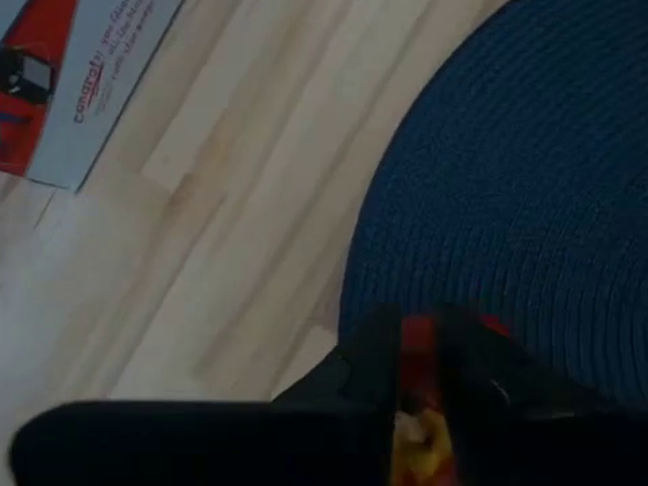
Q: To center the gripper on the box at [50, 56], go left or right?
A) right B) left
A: B
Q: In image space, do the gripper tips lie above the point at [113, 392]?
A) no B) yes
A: B
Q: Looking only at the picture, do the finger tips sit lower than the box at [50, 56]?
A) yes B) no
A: A
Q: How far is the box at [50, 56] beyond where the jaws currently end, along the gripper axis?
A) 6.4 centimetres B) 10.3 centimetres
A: B
